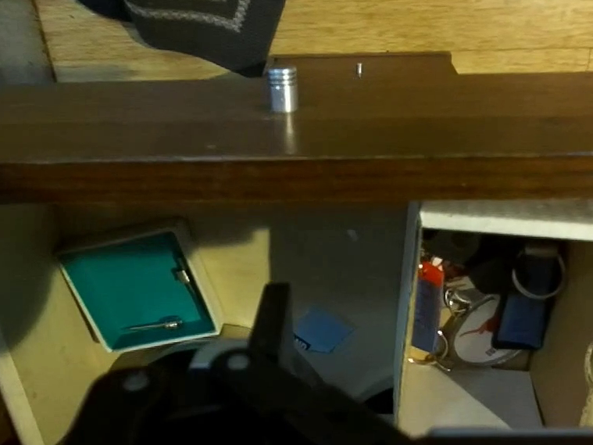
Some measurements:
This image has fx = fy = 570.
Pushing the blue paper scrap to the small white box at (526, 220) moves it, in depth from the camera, closer
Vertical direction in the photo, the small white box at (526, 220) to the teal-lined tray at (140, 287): down.
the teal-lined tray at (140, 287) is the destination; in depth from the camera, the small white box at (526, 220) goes farther
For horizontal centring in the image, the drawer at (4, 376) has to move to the right.
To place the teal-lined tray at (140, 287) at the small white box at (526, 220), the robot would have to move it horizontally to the right in the image.
